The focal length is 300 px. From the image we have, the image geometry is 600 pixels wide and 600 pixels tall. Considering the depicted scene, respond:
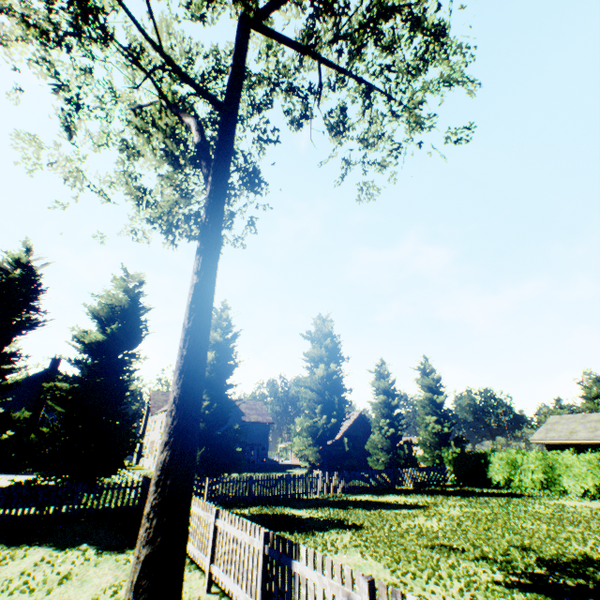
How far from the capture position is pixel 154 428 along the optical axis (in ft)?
144

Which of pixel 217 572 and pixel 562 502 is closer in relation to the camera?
pixel 217 572

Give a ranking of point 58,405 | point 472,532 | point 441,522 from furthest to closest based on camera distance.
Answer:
1. point 58,405
2. point 441,522
3. point 472,532

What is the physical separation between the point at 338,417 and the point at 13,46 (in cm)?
2679

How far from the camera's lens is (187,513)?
505cm

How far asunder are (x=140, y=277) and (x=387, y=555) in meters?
17.6

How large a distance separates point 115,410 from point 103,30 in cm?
1623

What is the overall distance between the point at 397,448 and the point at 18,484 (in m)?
25.6

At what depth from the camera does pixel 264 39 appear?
11.3 m

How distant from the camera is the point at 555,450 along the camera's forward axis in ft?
78.9

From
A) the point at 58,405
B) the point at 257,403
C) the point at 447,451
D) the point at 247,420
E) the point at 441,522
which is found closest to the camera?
the point at 441,522

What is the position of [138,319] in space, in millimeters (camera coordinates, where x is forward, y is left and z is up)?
(17219, 9282, -1103)

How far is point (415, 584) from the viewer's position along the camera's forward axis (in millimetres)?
6906

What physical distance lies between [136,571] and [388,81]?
12.8 metres

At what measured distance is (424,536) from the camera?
1033 cm

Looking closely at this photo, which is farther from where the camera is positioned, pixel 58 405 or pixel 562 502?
pixel 562 502

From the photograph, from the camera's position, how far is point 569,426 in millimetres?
25062

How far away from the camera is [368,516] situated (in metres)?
13.6

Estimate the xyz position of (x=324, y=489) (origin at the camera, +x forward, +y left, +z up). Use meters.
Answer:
(19.22, -1.59, -12.16)

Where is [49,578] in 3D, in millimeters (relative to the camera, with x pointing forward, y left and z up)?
(6805, 5688, -6326)

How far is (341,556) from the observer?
28.1 ft

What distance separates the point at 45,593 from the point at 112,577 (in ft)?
4.49

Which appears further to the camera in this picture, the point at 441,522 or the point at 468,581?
the point at 441,522
